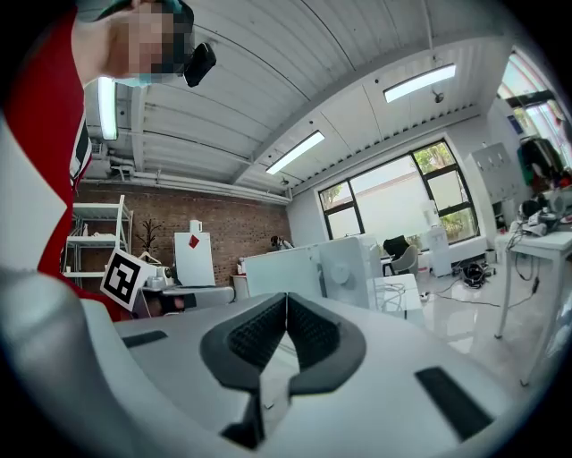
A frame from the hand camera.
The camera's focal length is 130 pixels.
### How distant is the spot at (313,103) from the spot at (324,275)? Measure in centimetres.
Straight line: 205.2 cm.

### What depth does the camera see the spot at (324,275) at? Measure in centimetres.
It's roughly 28.7 cm from the lens.

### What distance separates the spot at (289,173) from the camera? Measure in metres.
The spot at (289,173) sits about 3.179 m away.

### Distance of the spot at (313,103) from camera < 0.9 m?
no

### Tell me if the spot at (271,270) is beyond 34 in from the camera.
no

